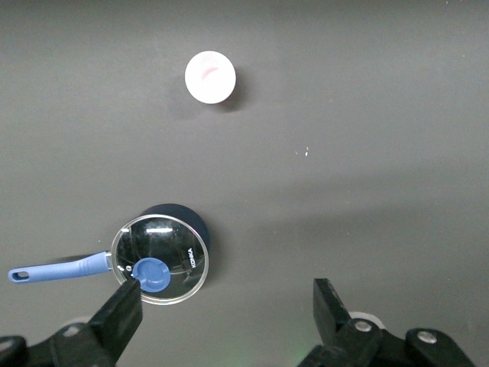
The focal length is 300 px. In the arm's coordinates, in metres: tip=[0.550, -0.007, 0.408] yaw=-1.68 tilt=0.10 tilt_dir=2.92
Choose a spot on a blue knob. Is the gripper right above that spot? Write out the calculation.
Blue knob: at (153, 274)
Going straight down, the gripper lands at: (244, 178)
Offset right in the image ≈ -0.143 m
Offset up in the image ≈ -0.127 m
Image right, in the arm's axes = (cos(yaw), sin(yaw)) = (cos(-1.68), sin(-1.68)) = (-0.109, -0.994)
Image up, in the arm's axes = (-sin(yaw), cos(yaw)) = (0.994, -0.109)
Move = offset right · image right + offset up · image up = -0.143 · (-0.109, -0.994) + (-0.127) · (0.994, -0.109) = (-0.111, 0.156) m
New position = tip + move = (0.550, -0.007) + (-0.111, 0.156) = (0.439, 0.149) m
Length of the move = √((-0.111)² + 0.156²) = 0.191 m
Lined up (within 0.02 m)? 0.191 ≥ 0.02, so no
